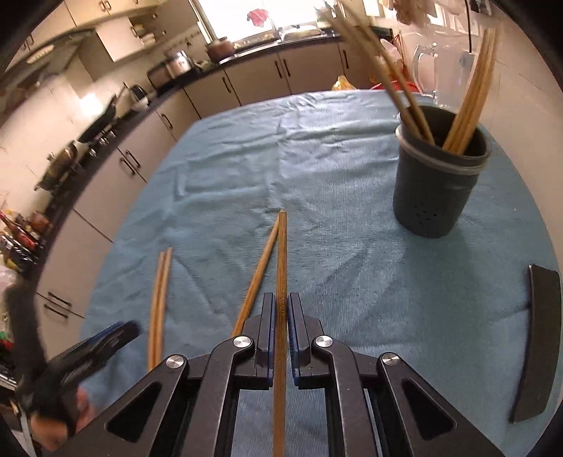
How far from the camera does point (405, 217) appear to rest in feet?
0.582

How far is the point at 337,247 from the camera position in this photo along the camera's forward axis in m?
0.197

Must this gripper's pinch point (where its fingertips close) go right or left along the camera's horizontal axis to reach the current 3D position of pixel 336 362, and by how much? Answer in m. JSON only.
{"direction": "right", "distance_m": 0.020}

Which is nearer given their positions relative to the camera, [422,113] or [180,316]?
[422,113]

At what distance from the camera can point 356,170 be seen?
0.242 m

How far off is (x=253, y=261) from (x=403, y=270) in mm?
143

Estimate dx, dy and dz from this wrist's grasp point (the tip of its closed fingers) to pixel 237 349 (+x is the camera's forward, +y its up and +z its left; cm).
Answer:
(-5.6, -0.3, 1.6)

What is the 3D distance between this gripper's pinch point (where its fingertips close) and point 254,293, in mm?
68

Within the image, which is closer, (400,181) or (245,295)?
(400,181)

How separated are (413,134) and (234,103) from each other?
1.528m

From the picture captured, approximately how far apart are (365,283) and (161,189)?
0.370 metres

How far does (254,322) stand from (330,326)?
0.295 ft

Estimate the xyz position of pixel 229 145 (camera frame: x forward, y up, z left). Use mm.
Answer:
(363, 180, 89)

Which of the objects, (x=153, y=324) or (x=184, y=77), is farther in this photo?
(x=184, y=77)

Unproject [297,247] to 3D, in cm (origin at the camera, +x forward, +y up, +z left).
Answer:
(20.9, -0.4, -2.0)

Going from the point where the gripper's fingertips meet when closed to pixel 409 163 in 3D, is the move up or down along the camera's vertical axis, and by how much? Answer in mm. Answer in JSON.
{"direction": "up", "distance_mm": 97}

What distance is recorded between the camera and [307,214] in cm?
22.7

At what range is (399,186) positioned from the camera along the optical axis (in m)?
0.168

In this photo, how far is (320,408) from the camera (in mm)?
125

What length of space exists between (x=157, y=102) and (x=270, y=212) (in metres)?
1.343

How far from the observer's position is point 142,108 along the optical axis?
103.3cm

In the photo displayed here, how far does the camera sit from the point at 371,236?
0.192 m

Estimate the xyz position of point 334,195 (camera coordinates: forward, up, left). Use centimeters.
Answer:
(23.1, 5.3, -6.4)

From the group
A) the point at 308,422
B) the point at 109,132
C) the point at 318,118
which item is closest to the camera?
the point at 308,422

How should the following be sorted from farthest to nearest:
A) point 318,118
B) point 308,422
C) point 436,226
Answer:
point 318,118
point 436,226
point 308,422

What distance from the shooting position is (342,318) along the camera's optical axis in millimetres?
162

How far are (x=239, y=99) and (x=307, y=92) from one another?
0.472 meters
